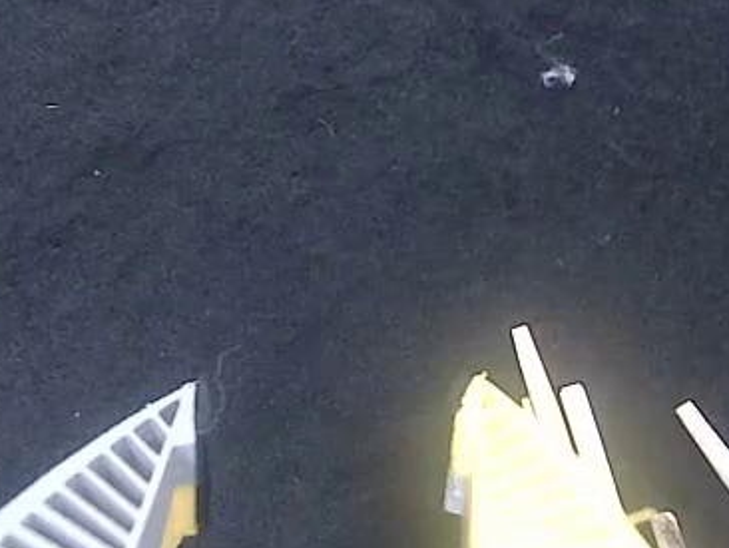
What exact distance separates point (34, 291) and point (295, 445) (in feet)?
0.22

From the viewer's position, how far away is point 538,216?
221 mm

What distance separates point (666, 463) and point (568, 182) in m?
0.07

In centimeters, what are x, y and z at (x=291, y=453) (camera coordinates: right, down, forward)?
(-1.6, 4.0, 20.1)

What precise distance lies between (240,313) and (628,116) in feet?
0.35

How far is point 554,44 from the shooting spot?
0.23 metres

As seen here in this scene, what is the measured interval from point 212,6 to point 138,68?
0.02m

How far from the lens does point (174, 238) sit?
0.20 meters

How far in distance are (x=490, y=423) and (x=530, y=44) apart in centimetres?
12.8

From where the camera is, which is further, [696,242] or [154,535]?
[696,242]

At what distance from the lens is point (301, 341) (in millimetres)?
205

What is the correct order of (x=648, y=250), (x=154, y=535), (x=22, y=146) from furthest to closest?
1. (x=648, y=250)
2. (x=22, y=146)
3. (x=154, y=535)

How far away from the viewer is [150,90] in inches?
8.21

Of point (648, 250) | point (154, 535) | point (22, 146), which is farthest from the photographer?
point (648, 250)

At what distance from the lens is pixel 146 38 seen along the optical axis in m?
0.21

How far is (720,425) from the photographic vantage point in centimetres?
21.9

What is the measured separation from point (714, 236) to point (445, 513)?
0.311 feet

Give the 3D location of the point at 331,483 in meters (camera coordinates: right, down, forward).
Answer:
(-0.007, 0.047, 0.201)

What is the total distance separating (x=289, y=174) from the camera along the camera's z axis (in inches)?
8.33

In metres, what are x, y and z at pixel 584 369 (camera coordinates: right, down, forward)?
(0.051, 0.022, 0.216)

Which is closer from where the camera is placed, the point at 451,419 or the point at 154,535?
the point at 154,535

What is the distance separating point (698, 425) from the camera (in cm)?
21.9
